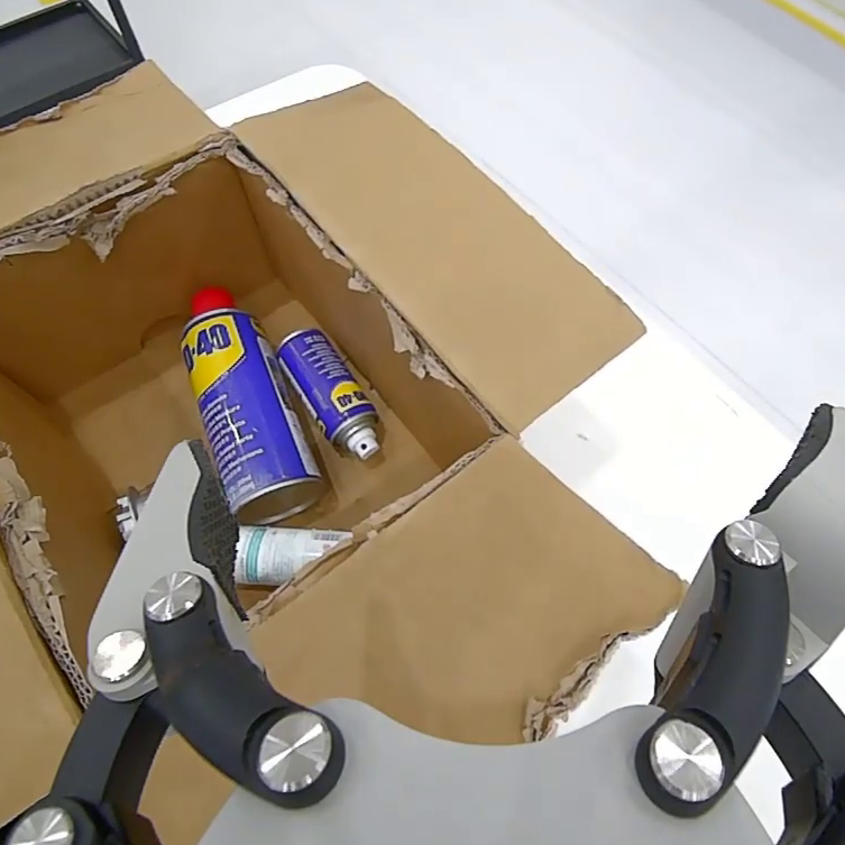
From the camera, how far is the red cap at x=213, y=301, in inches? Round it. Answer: 17 inches.
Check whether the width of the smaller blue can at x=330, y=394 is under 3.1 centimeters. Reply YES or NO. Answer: NO.
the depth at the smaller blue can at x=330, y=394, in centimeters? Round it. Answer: 42 centimeters.
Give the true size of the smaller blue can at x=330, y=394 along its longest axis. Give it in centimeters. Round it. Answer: 12 centimeters.
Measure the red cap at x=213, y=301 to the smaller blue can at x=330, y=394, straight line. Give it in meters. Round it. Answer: 0.13 meters.
